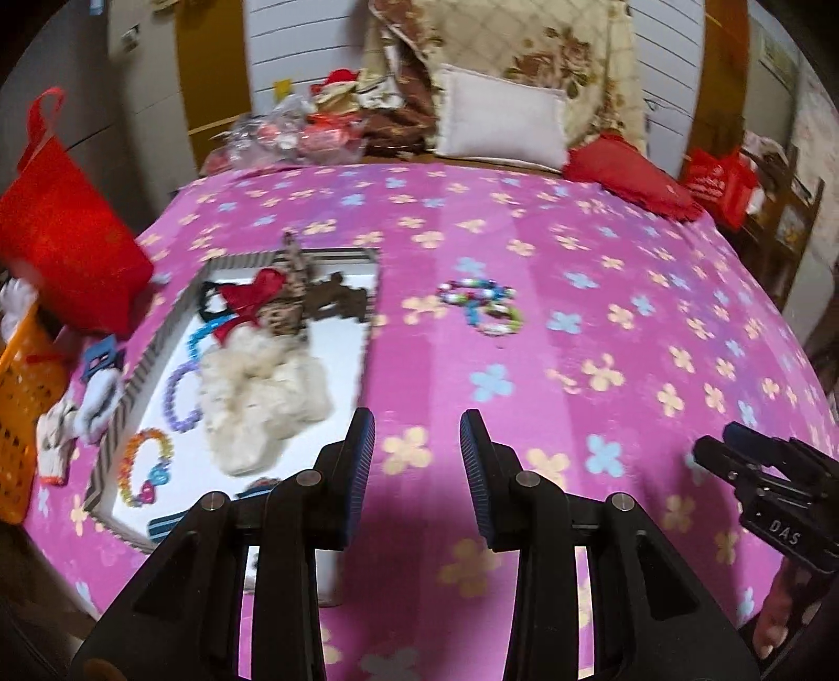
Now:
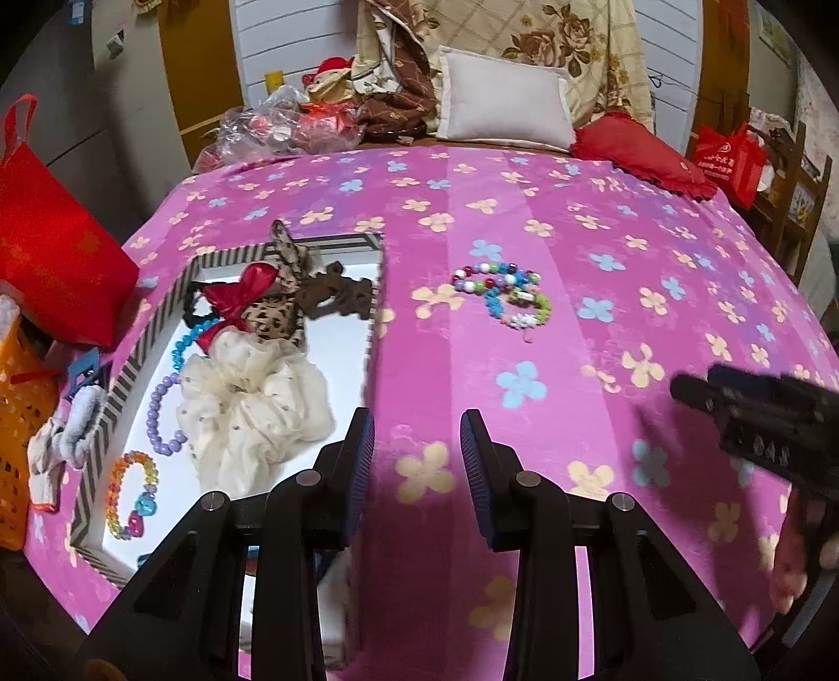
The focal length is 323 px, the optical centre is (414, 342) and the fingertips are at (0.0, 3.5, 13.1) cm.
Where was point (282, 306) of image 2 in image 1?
[291, 307]
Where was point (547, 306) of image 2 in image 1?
[520, 317]
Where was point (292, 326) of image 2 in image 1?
[298, 325]
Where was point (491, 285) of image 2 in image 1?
[471, 298]
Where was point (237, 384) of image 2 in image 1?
[251, 371]
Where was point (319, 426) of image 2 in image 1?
[320, 408]
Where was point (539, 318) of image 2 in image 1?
[511, 328]
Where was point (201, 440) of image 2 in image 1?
[218, 417]
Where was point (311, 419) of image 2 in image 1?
[314, 402]
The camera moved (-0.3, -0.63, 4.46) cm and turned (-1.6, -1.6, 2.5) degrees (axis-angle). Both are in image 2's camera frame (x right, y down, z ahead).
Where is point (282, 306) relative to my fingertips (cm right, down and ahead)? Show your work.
In image 1: (291, 307)
Lens distortion: small
Corrected for the turn = (291, 307) rotated by (1.6, 1.6, -2.5) degrees = (299, 303)
Disparity in x = 299 - 282 = 17 px
Pixels from centre = 299 - 414 = -115 px
Depth = (focal length × move right - pixels from centre × move ahead) / disparity = (323 × (-0.3) - (-115) × 4.46) / 17 = (-96.9 - (-512.9)) / 17 = 416 / 17 = 24.5 cm
Right of the camera ≈ -10.7 cm
Down from the camera ≈ -2.9 cm
From the fingertips = (right, down, depth) - fingertips = (-10.7, -2.9, 24.5) - (0.0, 3.5, 13.1) = (-10.7, -6.4, 11.4) cm
Is that point where the fingertips would close? no
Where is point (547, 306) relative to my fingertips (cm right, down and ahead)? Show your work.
In image 1: (520, 317)
Lens distortion: too large to triangulate
Estimated depth ≈ 26.1 cm
Right of the camera ≈ 11.5 cm
Down from the camera ≈ -3.1 cm
From the fingertips = (right, down, depth) - fingertips = (11.5, -3.1, 26.1) - (0.0, 3.5, 13.1) = (11.5, -6.6, 13.0) cm
Is that point where the fingertips would close? no
